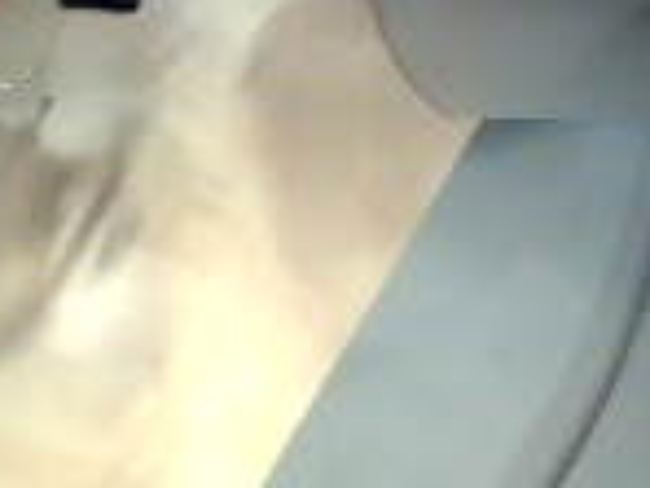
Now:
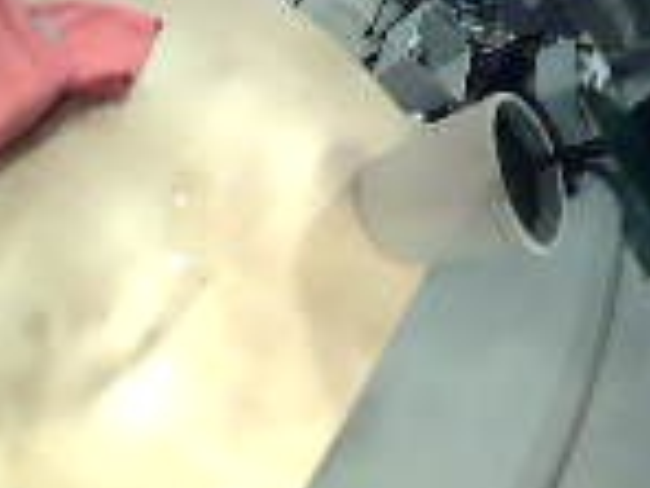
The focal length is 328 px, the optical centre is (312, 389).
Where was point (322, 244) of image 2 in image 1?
[301, 40]
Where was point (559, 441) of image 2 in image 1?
[590, 393]
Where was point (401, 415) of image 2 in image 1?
[391, 336]
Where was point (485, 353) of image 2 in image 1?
[503, 268]
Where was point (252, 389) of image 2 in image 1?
[149, 328]
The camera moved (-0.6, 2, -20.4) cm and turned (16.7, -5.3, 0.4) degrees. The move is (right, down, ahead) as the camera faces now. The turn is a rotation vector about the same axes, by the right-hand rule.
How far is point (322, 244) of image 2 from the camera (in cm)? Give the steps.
In image 1: (301, 40)
Lens distortion: too large to triangulate
Depth by eye ≈ 40.1 cm
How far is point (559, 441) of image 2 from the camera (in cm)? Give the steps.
In image 1: (590, 393)
Lens distortion: too large to triangulate
Depth by eye ≈ 61.2 cm
